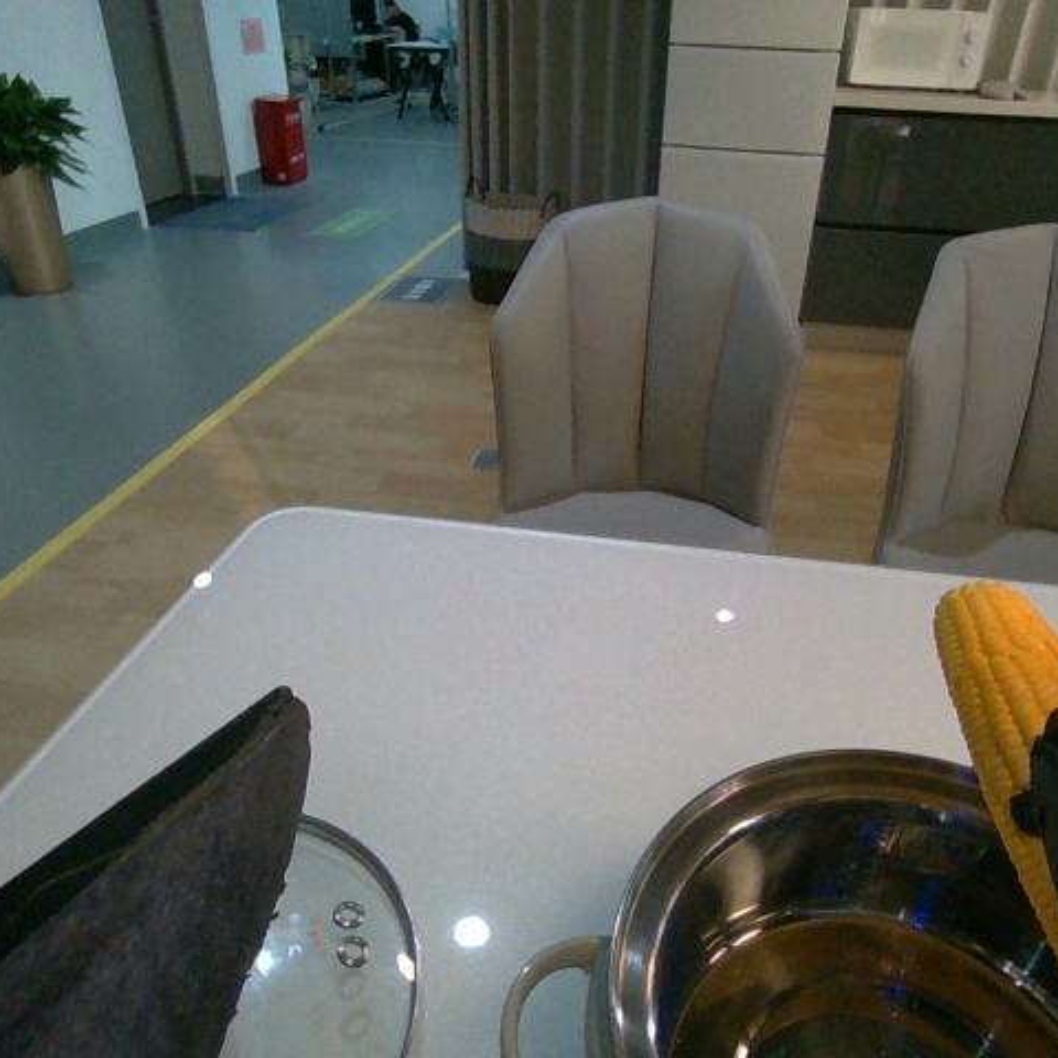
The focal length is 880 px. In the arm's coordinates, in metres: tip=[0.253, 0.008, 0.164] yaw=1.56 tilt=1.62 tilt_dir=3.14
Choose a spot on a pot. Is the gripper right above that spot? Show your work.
Pot: at (856, 884)
Spot straight below the gripper: below the picture
Error right in the picture: about 0.121 m
Error up in the picture: about 0.203 m
Picture right, in the arm's axes = (cos(yaw), sin(yaw)) = (cos(1.56), sin(1.56)) = (0.011, 1.000)
Picture up, in the arm's axes = (-sin(yaw), cos(yaw)) = (-1.000, 0.011)
Move = error right * picture right + error up * picture up = 0.121 * (0.011, 1.000) + 0.203 * (-1.000, 0.011) = (-0.202, 0.123) m
Target = tip + move = (0.253, 0.008) + (-0.202, 0.123) = (0.051, 0.131) m
Distance to move = sqrt((-0.202)^2 + 0.123^2) = 0.237 m
Lined up (within 0.02 m)? 0.237 >= 0.02, so no
